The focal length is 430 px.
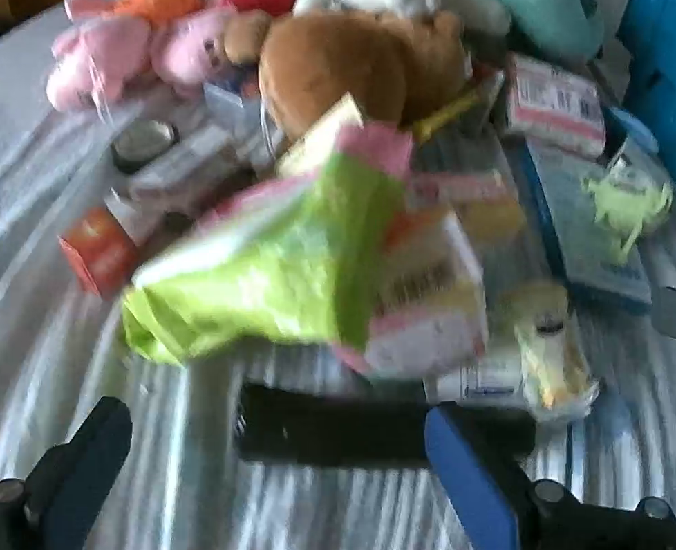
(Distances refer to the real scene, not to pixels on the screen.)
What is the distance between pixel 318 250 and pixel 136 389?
0.464 feet

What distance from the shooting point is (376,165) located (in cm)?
15.5

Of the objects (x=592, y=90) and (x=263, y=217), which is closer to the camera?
(x=263, y=217)

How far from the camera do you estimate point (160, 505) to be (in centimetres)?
17.0

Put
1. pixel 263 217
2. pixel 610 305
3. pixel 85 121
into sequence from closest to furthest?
pixel 263 217
pixel 610 305
pixel 85 121

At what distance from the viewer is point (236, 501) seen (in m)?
0.179

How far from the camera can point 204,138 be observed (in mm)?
266

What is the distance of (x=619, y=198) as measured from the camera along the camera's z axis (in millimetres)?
285

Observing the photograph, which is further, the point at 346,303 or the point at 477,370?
the point at 477,370

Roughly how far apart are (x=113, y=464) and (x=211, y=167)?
200 millimetres

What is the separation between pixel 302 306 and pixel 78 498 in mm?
79

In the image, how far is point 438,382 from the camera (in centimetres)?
21.8

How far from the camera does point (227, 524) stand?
171 mm

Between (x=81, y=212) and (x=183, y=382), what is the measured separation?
14.9 centimetres

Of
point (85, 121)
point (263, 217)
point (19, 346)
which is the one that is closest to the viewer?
point (263, 217)

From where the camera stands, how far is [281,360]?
227mm

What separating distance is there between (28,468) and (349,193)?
20.5 centimetres

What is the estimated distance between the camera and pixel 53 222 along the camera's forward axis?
0.803 feet

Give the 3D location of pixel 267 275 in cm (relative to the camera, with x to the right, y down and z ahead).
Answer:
(-2.2, 0.0, 12.8)

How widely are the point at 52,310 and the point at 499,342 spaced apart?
0.267 meters

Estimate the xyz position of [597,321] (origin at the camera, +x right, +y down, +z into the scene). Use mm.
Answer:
(199, 33, 279)

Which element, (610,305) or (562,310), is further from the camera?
(610,305)

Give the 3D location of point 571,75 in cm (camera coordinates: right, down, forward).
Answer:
(24.8, -20.2, 35.5)
